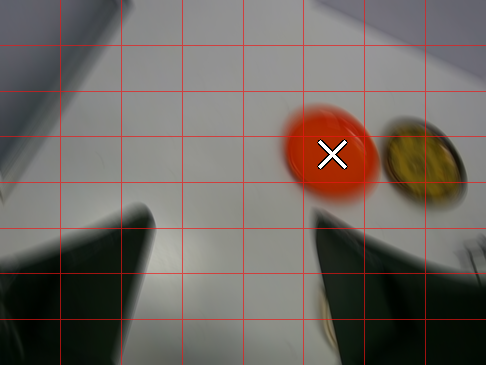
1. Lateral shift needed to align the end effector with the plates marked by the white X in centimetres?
The off-center distance of the plates marked by the white X from the gripper centerline is 14.5 cm to the right.
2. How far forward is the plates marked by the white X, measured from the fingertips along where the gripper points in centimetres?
Along where the gripper points, the separation between its tips and the plates marked by the white X is 25.6 cm.
